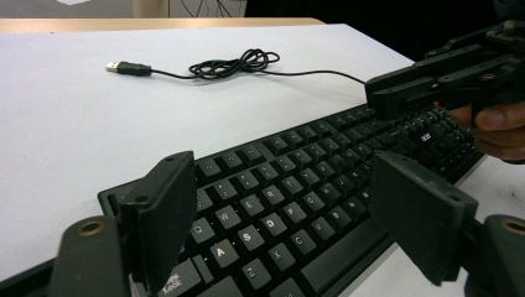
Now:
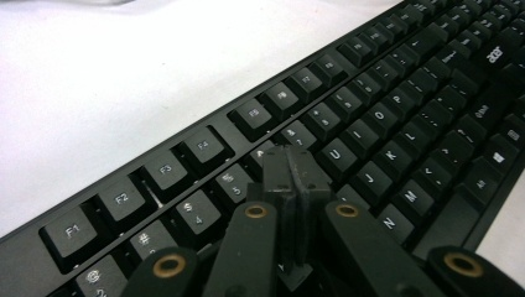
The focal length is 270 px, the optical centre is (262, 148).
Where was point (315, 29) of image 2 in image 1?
[314, 112]
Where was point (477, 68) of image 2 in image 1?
[413, 141]
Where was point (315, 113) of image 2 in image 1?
[312, 147]
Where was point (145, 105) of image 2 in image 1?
[212, 137]
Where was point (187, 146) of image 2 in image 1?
[242, 151]
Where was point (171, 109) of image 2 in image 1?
[227, 141]
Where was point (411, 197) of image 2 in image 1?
[366, 195]
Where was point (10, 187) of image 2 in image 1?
[140, 164]
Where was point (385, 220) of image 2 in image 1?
[350, 203]
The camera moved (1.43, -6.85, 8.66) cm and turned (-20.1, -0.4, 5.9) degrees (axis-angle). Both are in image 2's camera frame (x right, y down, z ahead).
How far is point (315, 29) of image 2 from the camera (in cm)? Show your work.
In image 1: (314, 112)
Lens distortion: small
Corrected for the turn = (314, 112) rotated by (20.1, 0.4, -5.9) degrees = (313, 0)
Disparity in y = 0 - 29 = -29 px
Pixels from centre = 0 - 148 = -148 px
Depth = (focal length × move down - pixels from centre × move ahead) / disparity = (270 × (-6.85) - (-148) × 8.66) / (-29) = (-1849.5 - (-1281.68)) / (-29) = -567.82 / (-29) = 19.6 cm
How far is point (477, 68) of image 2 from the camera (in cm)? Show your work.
In image 1: (413, 141)
Lens distortion: small
Corrected for the turn = (413, 141) rotated by (20.1, 0.4, -5.9) degrees = (422, 23)
Disparity in x = 422 - 477 = -55 px
Pixels from centre = 422 - 262 = 160 px
Depth = (focal length × move right - pixels from centre × move ahead) / disparity = (270 × 1.43 - 160 × 8.66) / (-55) = (386.1 - 1385.6) / (-55) = -999.5 / (-55) = 18.2 cm
